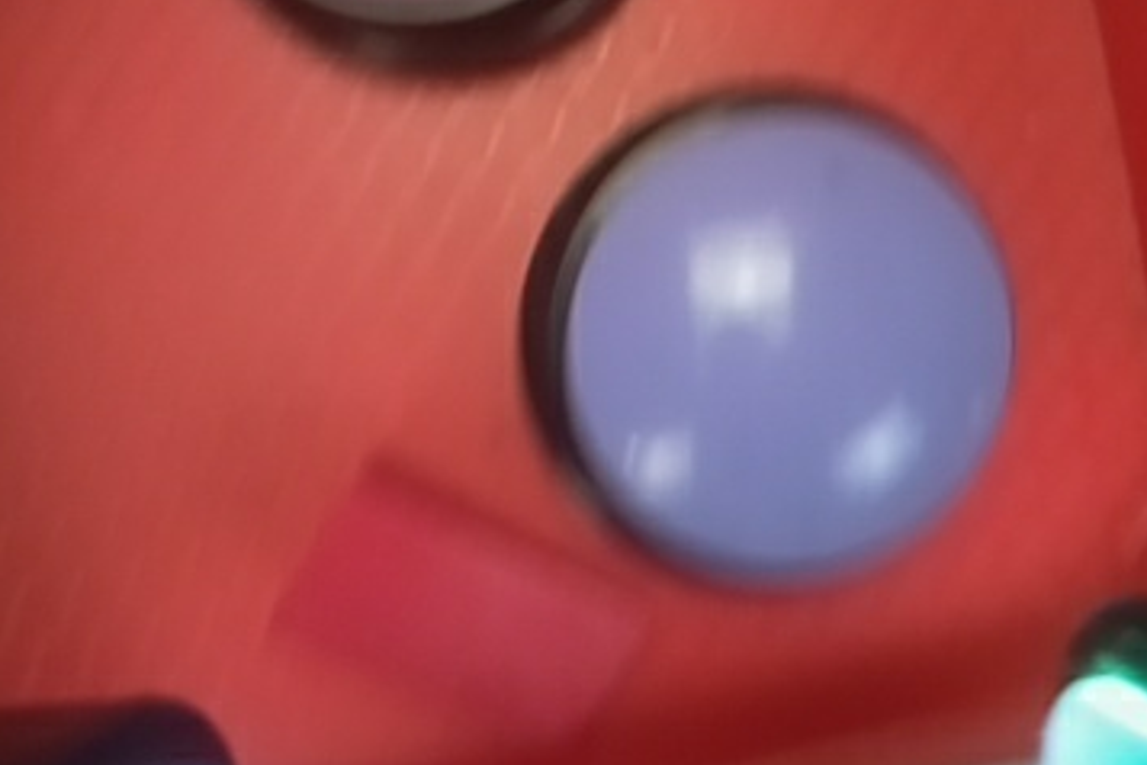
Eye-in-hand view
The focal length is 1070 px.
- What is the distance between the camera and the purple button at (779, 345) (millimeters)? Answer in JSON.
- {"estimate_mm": 160}
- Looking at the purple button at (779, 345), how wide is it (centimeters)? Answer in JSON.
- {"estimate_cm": 7.4}
